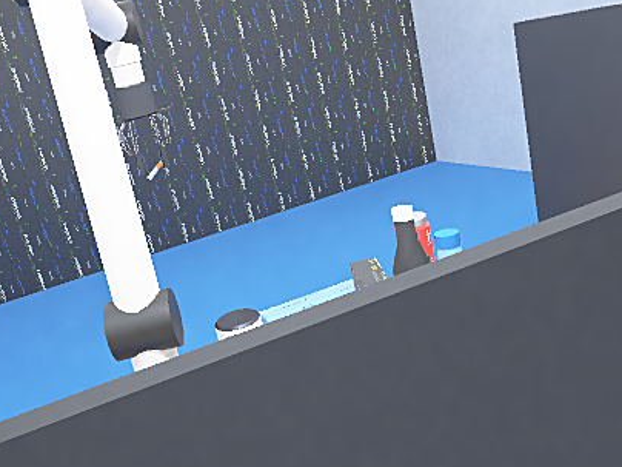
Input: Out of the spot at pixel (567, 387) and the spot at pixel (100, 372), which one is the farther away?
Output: spot at pixel (100, 372)
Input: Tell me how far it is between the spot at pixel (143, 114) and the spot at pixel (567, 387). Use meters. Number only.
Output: 1.036
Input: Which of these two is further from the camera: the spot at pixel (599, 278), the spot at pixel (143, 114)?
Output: spot at pixel (143, 114)
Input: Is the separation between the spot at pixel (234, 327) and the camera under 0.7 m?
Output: no
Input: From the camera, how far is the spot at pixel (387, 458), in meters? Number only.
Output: 0.332
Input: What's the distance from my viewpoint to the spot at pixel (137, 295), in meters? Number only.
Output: 0.847
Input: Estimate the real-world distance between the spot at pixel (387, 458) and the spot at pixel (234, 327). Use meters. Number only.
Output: 0.655
